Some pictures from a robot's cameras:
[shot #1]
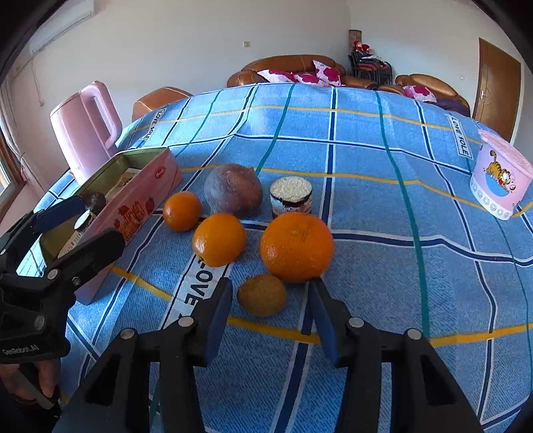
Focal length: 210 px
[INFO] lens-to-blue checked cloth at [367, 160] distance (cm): 21.1
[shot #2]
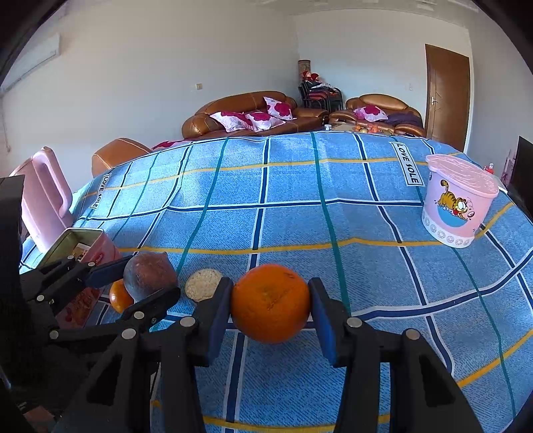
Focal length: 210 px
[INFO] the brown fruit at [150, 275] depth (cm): 13.6
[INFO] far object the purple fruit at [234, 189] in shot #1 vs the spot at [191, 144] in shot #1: spot at [191, 144] in shot #1
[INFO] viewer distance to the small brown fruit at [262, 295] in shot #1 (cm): 10.6
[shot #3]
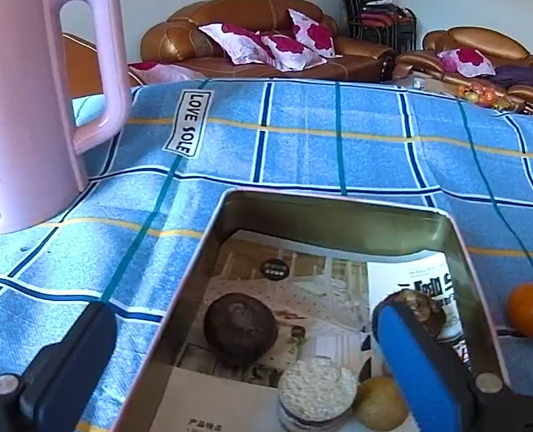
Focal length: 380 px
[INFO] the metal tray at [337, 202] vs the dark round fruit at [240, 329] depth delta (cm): 6.5
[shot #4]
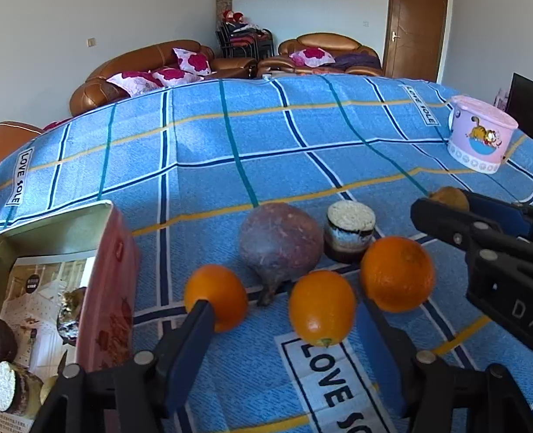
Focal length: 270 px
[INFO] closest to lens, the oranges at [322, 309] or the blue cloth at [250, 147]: oranges
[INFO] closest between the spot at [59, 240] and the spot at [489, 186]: spot at [59, 240]
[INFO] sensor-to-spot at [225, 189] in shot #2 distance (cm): 29.1
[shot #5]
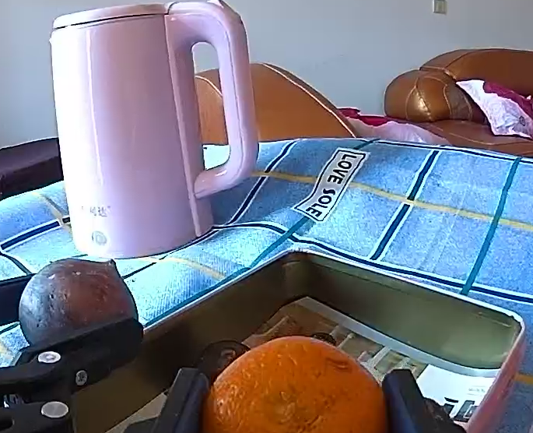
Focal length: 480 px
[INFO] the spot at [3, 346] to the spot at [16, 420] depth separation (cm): 17.5
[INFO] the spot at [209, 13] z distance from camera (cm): 35.8
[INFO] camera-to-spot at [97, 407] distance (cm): 20.4
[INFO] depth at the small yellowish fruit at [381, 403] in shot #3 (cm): 14.4
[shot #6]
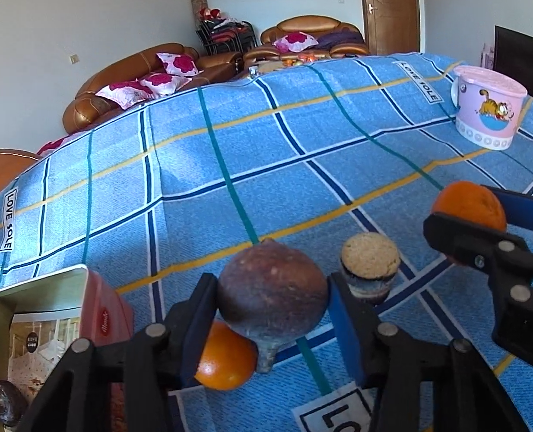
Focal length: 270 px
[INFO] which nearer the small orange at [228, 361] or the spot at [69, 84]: small orange at [228, 361]
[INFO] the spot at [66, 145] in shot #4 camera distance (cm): 28.0
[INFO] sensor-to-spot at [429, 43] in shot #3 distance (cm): 330.2
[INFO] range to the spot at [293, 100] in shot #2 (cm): 306.4
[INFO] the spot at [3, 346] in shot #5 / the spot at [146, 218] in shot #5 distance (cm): 17.0
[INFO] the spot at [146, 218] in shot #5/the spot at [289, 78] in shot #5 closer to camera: spot at [146, 218] in shot #5
